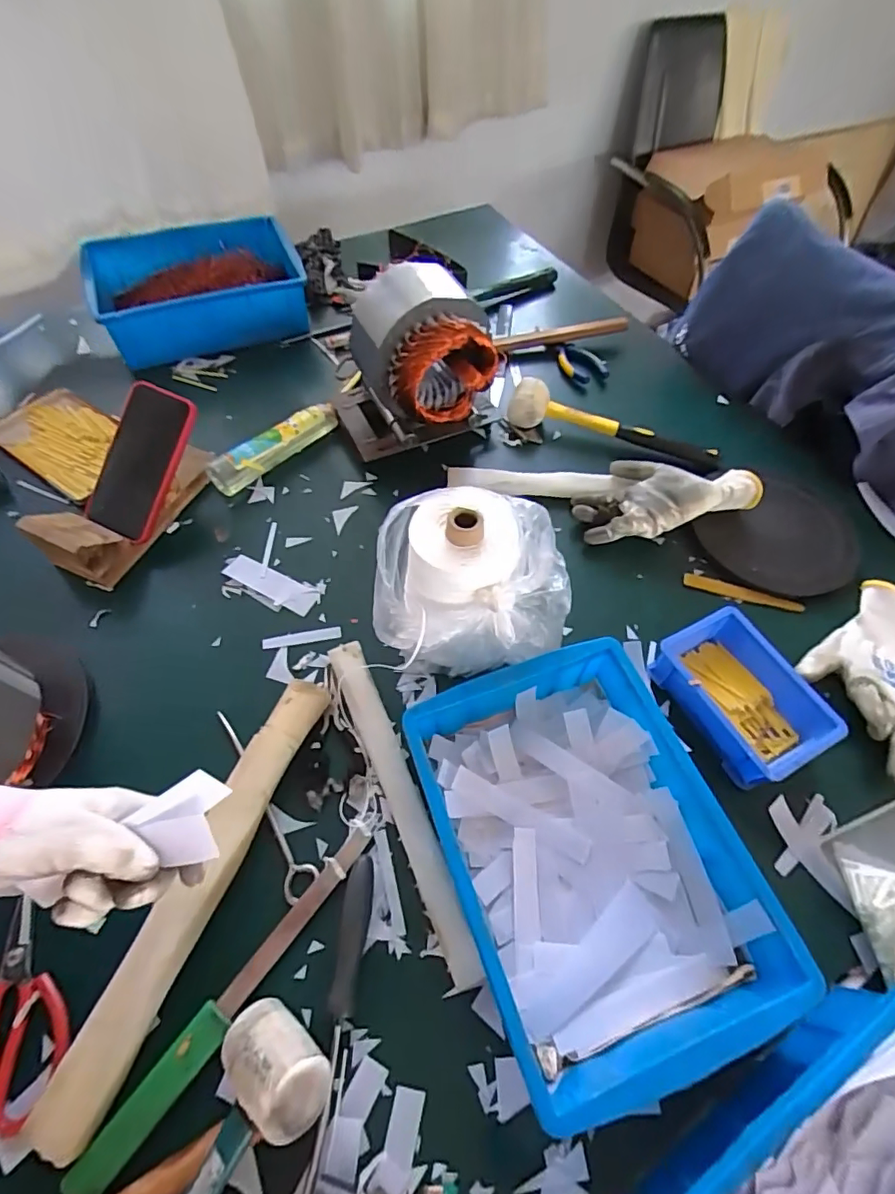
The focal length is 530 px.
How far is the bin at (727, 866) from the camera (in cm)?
41.4
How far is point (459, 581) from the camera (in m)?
0.41
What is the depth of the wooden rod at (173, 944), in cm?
41.5
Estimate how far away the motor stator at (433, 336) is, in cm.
61.3
